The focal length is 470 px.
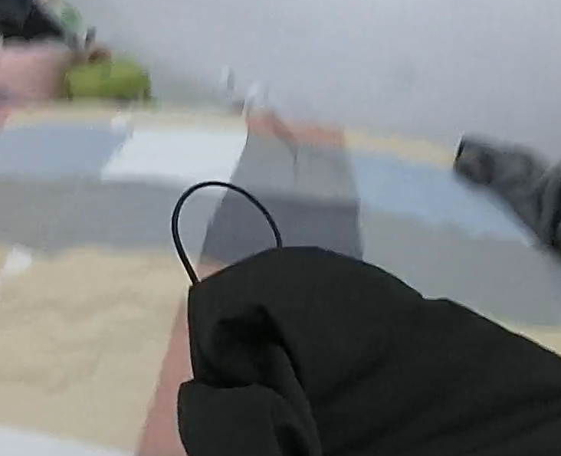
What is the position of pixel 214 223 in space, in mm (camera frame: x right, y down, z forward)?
(-77, -6, 553)

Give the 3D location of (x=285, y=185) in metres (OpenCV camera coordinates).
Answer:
(0.007, -0.059, 0.640)

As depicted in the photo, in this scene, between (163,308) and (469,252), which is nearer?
(163,308)

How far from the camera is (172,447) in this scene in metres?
0.32

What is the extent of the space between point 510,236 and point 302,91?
1204 millimetres

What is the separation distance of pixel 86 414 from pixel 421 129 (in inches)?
65.11

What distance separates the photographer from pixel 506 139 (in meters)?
1.71

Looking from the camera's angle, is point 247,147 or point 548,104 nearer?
point 247,147

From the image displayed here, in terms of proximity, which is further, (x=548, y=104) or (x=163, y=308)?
(x=548, y=104)

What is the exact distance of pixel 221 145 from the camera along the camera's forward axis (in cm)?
70.9

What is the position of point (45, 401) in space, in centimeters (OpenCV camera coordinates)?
(-19.4, 13.6, 33.3)

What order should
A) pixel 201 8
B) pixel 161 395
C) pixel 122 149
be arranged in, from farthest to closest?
pixel 201 8 > pixel 122 149 > pixel 161 395

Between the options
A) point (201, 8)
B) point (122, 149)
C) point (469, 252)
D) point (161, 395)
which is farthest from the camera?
point (201, 8)

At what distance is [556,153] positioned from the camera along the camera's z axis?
1.72 metres

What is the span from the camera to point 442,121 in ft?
5.60

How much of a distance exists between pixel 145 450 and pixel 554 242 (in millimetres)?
598

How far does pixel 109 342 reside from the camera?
390mm

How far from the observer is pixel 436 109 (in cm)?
167.7

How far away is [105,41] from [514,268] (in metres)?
1.58

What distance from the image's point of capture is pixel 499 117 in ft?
5.47

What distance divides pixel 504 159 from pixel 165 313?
0.58 meters

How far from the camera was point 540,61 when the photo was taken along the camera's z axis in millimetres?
1507

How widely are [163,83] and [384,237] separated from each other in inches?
53.69
